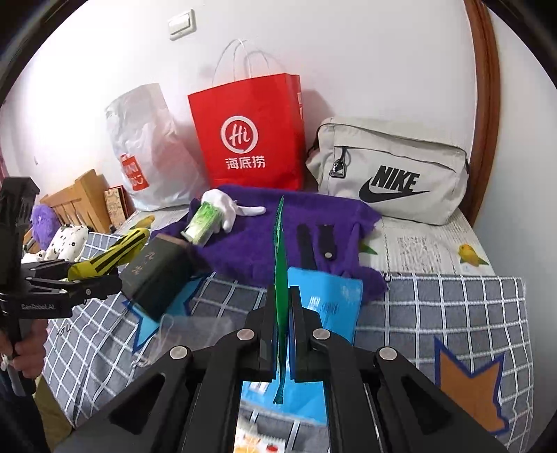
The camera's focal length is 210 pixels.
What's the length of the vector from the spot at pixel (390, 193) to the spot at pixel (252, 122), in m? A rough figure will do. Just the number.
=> 0.30
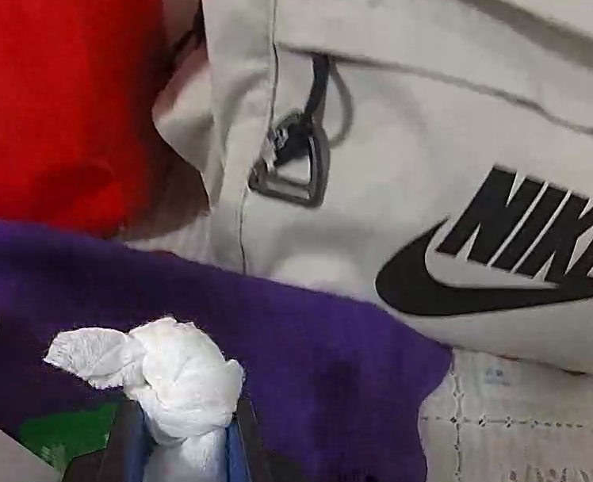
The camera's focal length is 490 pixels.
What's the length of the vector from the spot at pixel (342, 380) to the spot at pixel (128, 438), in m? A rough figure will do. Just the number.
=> 0.11
